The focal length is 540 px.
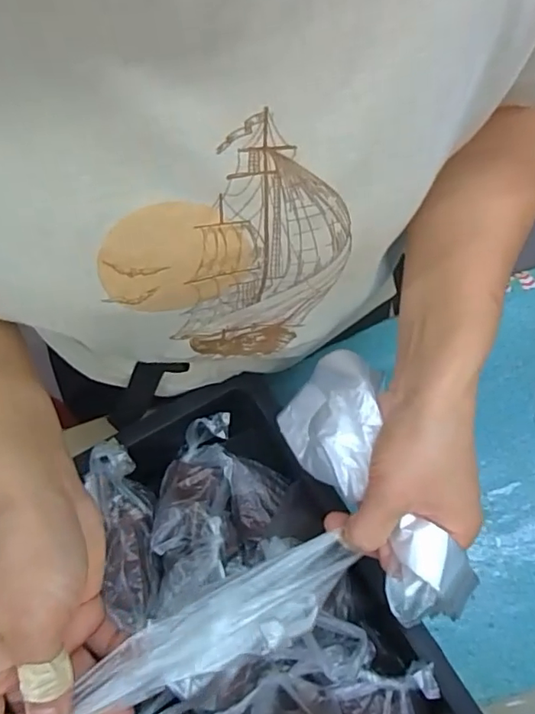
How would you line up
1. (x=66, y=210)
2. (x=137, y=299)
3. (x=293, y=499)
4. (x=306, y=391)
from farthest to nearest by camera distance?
(x=293, y=499) → (x=306, y=391) → (x=137, y=299) → (x=66, y=210)

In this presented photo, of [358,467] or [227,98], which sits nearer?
[227,98]

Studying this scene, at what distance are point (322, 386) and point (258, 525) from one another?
0.502 feet

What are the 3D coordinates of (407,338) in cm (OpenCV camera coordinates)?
(8.5, -1.1, 32.6)

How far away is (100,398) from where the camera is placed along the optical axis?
18.86 inches

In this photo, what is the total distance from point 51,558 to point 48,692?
59 millimetres

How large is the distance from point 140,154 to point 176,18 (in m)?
0.048

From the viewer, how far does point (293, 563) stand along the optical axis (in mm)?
296

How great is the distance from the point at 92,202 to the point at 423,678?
32.9 centimetres

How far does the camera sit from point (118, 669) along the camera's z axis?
0.828ft

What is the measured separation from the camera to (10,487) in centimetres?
25.2

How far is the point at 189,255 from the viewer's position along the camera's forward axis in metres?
0.244

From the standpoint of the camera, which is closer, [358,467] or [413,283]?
[358,467]

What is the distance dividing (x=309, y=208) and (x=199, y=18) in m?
0.083

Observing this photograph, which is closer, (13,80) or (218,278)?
(13,80)

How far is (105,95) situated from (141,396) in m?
0.310

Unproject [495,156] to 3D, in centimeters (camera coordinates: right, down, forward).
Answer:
(13.1, -11.4, 31.6)

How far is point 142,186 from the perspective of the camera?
215 millimetres

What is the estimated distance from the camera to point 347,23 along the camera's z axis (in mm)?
183

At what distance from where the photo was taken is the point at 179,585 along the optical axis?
16.21 inches

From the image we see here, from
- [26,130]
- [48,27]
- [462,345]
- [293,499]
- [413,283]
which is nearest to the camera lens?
[48,27]

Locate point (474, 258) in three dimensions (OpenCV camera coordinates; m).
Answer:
(0.118, -0.056, 0.311)

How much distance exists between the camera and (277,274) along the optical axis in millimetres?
271
